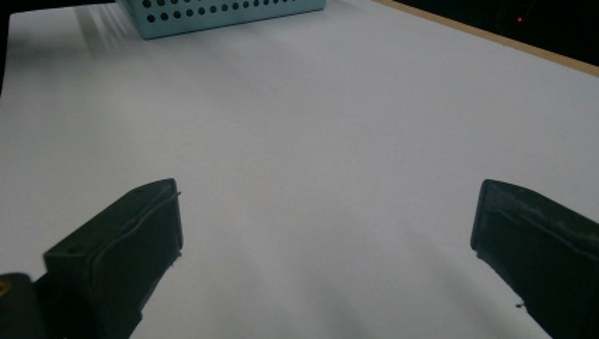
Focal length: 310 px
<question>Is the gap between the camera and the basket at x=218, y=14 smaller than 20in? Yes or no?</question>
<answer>Yes.</answer>
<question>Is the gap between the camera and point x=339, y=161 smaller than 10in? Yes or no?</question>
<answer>Yes.</answer>
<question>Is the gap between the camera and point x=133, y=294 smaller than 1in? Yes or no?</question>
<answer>No.</answer>
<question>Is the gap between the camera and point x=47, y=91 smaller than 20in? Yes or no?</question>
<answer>Yes.</answer>
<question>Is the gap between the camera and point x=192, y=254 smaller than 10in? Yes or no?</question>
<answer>Yes.</answer>
